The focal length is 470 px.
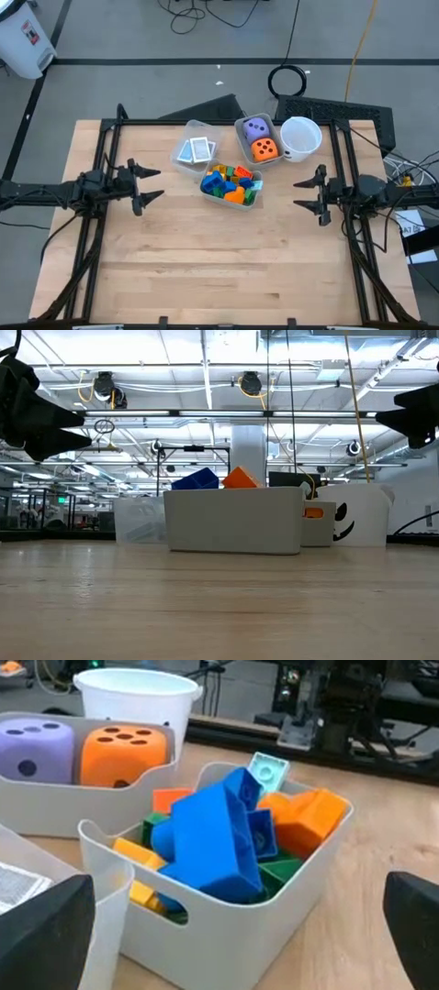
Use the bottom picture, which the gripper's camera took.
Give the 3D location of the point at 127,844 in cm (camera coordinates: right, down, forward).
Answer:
(-6.5, 1.4, 33.1)

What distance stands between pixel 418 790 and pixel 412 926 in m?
0.635

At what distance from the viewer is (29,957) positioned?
74mm

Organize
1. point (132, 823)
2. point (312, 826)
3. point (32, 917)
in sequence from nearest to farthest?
point (32, 917), point (312, 826), point (132, 823)

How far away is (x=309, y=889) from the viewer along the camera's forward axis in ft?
1.125

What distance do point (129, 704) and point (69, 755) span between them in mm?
113

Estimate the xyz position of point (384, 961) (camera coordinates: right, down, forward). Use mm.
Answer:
(119, 99, 353)

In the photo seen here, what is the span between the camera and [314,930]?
37.3 centimetres

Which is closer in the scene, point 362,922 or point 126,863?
point 126,863

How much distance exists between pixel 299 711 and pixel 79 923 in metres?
0.807

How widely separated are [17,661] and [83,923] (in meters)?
4.911

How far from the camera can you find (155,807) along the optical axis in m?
0.379

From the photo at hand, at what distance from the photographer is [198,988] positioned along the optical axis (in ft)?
0.953

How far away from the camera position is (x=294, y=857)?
1.154 feet

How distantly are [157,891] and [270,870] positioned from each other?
0.080 metres

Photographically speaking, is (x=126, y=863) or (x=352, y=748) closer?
(x=126, y=863)

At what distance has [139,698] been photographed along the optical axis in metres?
0.526

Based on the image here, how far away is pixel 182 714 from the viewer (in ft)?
1.879

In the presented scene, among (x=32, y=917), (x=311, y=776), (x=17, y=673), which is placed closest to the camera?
(x=32, y=917)

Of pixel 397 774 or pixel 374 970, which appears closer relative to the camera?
pixel 374 970

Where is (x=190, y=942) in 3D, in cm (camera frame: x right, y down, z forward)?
(-1.7, 6.8, 27.7)

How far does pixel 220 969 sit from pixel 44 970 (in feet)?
0.687

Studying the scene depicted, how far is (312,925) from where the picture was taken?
38.0 centimetres
